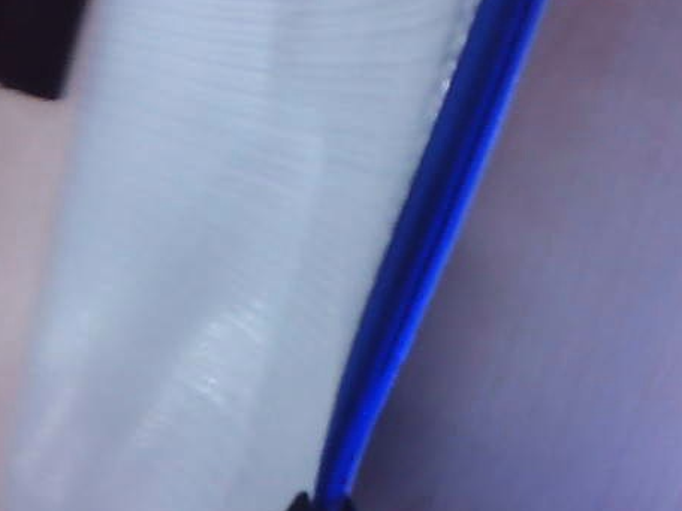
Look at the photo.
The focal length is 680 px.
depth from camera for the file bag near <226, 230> Roughly 23.8 cm.
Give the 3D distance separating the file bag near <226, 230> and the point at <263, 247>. Approximately 1.8 cm.
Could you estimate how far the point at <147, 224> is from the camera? The point at <147, 224> sits about 26.4 cm away.
